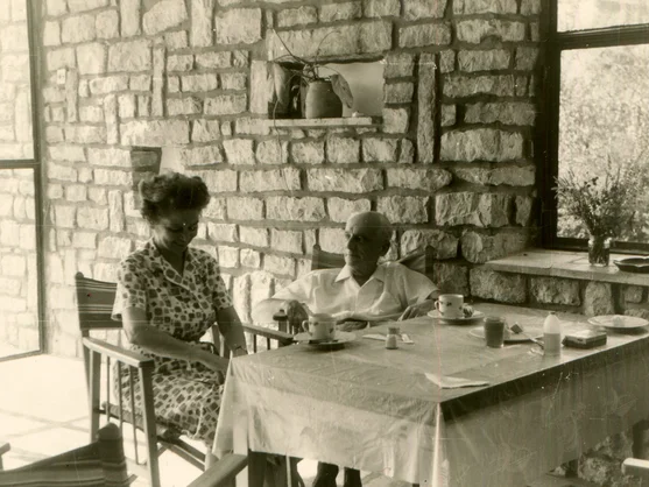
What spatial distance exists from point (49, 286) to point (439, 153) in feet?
10.5

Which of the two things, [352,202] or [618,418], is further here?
[352,202]

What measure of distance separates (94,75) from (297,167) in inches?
72.4

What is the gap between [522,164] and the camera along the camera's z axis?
3.85m

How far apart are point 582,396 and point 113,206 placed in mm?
3678

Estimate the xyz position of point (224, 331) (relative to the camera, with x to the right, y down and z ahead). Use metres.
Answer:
(-0.39, 0.34, 3.40)

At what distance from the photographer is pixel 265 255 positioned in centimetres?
471

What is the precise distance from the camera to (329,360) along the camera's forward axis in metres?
2.56

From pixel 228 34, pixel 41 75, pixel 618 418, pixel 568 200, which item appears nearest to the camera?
pixel 618 418

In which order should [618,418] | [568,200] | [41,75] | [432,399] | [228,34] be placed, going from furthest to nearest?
[41,75]
[228,34]
[568,200]
[618,418]
[432,399]

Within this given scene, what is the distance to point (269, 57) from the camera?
459 centimetres

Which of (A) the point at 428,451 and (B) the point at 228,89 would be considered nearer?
(A) the point at 428,451

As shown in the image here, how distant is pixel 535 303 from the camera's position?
3.76m

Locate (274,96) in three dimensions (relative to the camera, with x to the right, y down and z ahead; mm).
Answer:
(-262, -771, 4571)

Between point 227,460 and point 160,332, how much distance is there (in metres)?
1.17

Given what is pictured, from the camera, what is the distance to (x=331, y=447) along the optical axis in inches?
92.4

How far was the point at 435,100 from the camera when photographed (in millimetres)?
3933

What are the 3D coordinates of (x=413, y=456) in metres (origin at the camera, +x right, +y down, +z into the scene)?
(0.22, 0.53, 2.19)

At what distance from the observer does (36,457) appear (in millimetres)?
3936

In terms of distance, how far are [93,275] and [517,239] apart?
2.98 meters

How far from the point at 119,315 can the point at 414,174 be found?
1531 millimetres

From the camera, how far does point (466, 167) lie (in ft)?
12.8
